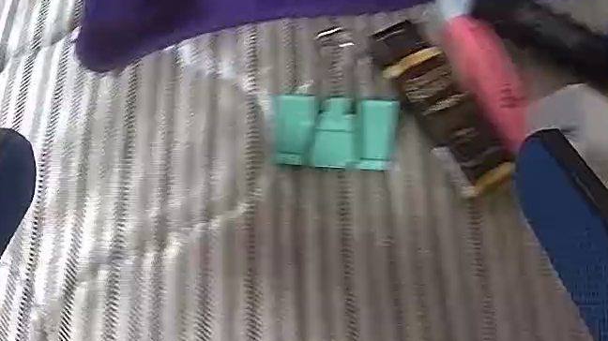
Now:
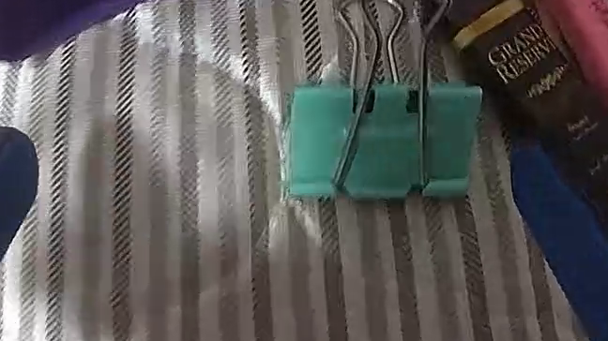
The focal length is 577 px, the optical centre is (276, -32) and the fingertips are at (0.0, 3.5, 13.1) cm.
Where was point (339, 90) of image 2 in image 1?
[306, 98]
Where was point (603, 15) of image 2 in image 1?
[493, 61]
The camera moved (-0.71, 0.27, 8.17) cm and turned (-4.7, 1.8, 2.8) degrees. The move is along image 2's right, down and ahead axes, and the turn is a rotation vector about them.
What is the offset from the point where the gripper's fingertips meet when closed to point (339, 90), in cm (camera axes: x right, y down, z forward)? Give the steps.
In image 1: (306, 98)
Lens distortion: small
Corrected for the turn = (306, 98) rotated by (4.7, -1.8, -2.8) degrees = (293, 48)
Parallax in x = 293 - 339 = -46 px
Pixels from centre = 293 - 276 = 17 px
Depth = (focal length * move right - pixels from centre * move ahead) / parallax = (577 * (-0.71) - 17 * 8.17) / (-46) = (-409.67 - 138.89) / (-46) = -548.56 / (-46) = 11.9 cm
Right of the camera = (x - centre x) * depth / focal length = (339 - 276) * 11.9 / 577 = 1.3 cm
Down from the camera = (y - centre y) * depth / focal length = (90 - (-32)) * 11.9 / 577 = 2.5 cm
Offset = (right, down, depth) - fingertips = (1.3, 2.5, 11.9) - (0.0, 3.5, 13.1) = (1.3, -1.0, -1.2) cm
Between the fingers? maybe
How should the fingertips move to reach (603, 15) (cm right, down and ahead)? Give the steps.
In image 1: (493, 61)
Lens distortion: too large to triangulate
Depth ≈ 13.6 cm
Right of the camera ≈ 8.7 cm
Down from the camera ≈ 1.3 cm
Offset = (right, down, depth) - fingertips = (8.7, 1.3, 13.6) - (0.0, 3.5, 13.1) = (8.7, -2.2, 0.5) cm
Between the fingers? no
